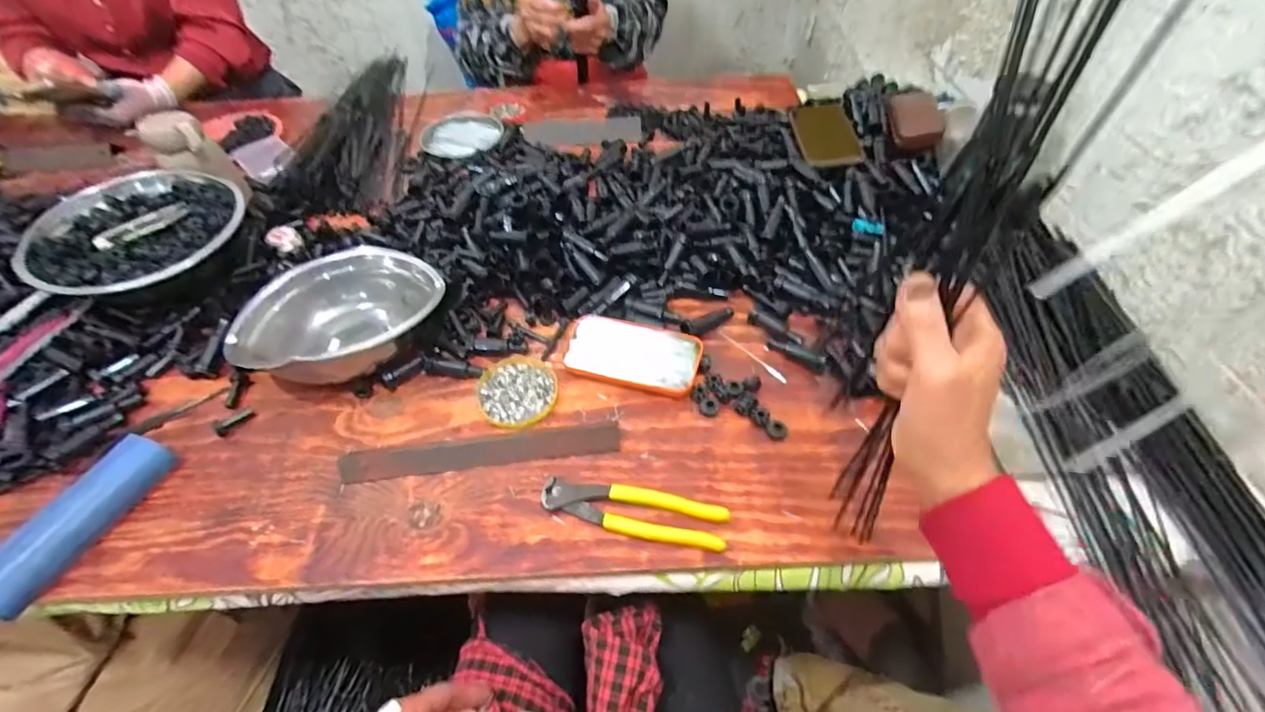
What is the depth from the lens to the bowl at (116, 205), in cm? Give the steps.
Opposite edges: (21, 235), (237, 235)
Real size parallel to the image plane ≈ 26.5 cm
Size in pixels = 237 - 21 = 216 px
Focal length ≈ 540 px
Depth = focal length × real size / size in pixels = 540 × 26.5 / 216 = 66.2 cm
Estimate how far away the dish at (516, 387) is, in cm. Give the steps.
Opposite edges: (476, 391), (558, 391)
Real size parallel to the image plane ≈ 8.8 cm
Size in pixels = 558 - 476 = 82 px
Depth = focal length × real size / size in pixels = 540 × 8.8 / 82 = 58.0 cm
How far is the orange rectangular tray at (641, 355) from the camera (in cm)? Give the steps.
Opposite edges: (568, 340), (698, 370)
Real size parallel to the image plane ≈ 14.7 cm
Size in pixels = √((698 - 568)² + (370 - 340)²) = 133 px
Depth = focal length × real size / size in pixels = 540 × 14.7 / 133 = 59.7 cm
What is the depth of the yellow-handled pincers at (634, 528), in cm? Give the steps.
Opposite edges: (543, 487), (728, 521)
Real size parallel to the image plane ≈ 16.9 cm
Size in pixels = √((728 - 543)² + (521 - 487)²) = 188 px
Depth = focal length × real size / size in pixels = 540 × 16.9 / 188 = 48.5 cm
